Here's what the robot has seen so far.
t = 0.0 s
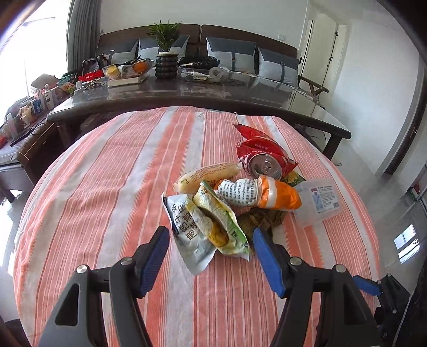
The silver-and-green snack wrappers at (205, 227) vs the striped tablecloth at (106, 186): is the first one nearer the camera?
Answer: yes
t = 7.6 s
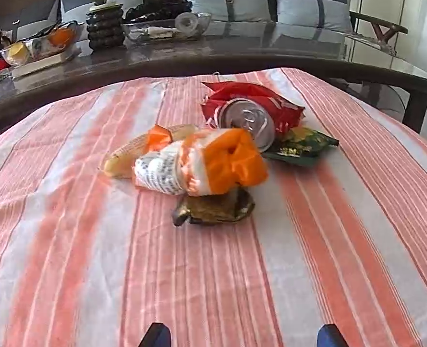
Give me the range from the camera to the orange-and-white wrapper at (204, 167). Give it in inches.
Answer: Somewhere near 6.6 inches.
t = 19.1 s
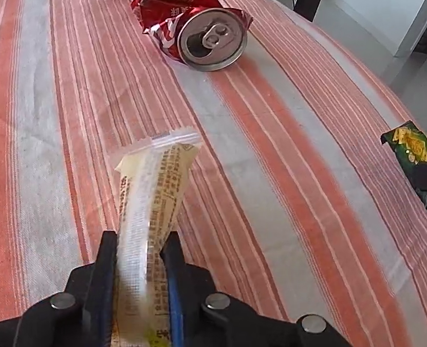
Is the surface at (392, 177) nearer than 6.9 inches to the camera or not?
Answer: no
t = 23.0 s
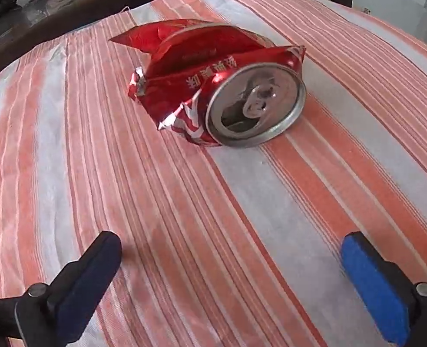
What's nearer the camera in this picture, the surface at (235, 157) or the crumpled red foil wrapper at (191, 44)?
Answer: The crumpled red foil wrapper at (191, 44) sits closer.
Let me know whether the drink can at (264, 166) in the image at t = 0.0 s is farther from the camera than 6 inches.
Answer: yes
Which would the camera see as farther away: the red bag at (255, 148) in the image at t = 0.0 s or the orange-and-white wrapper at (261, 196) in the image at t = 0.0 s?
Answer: That would be the red bag.
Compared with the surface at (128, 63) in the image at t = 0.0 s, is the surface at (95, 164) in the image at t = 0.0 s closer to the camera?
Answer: yes
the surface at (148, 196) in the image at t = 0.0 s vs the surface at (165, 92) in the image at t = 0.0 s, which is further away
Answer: Looks like the surface at (165, 92) in the image at t = 0.0 s.
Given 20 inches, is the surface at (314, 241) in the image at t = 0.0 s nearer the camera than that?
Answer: yes
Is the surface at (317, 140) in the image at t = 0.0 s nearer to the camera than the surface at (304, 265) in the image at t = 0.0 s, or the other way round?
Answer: The surface at (304, 265) in the image at t = 0.0 s is nearer the lens.
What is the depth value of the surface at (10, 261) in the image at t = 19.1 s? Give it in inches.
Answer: Its depth is about 4.3 inches.
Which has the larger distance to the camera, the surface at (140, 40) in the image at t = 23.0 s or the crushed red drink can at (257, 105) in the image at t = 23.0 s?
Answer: That would be the surface at (140, 40) in the image at t = 23.0 s.
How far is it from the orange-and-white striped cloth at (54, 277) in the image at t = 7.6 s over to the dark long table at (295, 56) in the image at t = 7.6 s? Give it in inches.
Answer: My estimate is 21.4 inches.
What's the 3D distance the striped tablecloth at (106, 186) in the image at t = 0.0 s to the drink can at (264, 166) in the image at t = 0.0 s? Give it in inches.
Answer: Just about 9.0 inches.
